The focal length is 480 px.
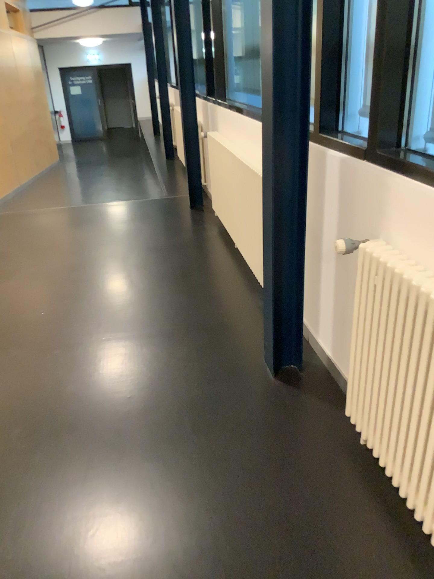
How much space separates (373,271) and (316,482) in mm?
811

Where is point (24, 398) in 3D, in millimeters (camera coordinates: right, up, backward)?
(-929, -558, -2324)

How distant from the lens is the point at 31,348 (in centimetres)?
275

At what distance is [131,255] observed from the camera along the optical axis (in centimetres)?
400

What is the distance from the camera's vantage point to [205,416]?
2.14 m

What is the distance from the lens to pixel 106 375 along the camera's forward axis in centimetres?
246

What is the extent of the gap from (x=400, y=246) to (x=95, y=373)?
64.8 inches

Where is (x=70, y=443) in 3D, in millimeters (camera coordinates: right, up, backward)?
(-621, -680, -2033)

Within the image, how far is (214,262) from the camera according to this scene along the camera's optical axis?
378 centimetres

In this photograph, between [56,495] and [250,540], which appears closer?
[250,540]

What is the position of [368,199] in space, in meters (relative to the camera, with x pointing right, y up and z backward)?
(0.56, 0.31, -1.77)

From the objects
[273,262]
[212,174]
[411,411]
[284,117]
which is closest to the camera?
[411,411]

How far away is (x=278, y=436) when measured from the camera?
2.00m

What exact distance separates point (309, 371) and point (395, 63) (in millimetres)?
1418

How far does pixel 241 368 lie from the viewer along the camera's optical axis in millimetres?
2451

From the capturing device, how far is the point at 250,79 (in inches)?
172

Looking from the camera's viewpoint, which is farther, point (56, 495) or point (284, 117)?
point (284, 117)

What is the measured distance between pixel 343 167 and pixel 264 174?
351mm

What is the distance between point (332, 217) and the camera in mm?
2139

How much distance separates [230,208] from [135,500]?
2539 millimetres

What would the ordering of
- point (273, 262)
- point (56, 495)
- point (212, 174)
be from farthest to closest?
point (212, 174), point (273, 262), point (56, 495)

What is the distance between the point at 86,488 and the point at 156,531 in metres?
0.35

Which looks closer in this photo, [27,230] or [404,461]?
[404,461]
